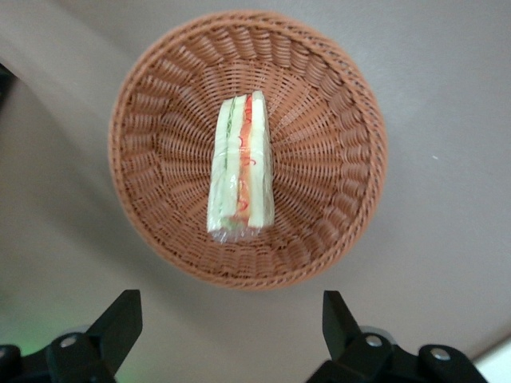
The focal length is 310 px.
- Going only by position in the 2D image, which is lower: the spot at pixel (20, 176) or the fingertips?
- In the 2D image, the fingertips appear lower than the spot at pixel (20, 176).
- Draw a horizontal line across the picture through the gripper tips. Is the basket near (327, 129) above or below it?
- In the picture, the basket near (327, 129) is above the gripper tips.
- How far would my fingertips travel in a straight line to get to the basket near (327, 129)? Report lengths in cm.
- The basket near (327, 129) is 23.5 cm away.
